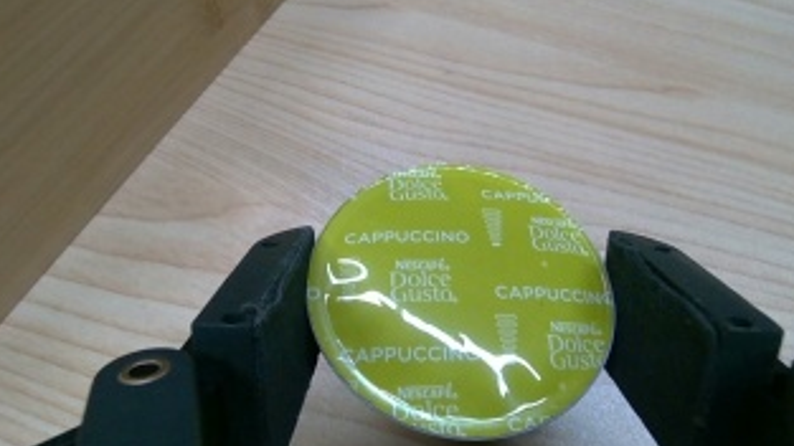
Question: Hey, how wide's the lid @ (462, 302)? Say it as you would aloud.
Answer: four centimetres

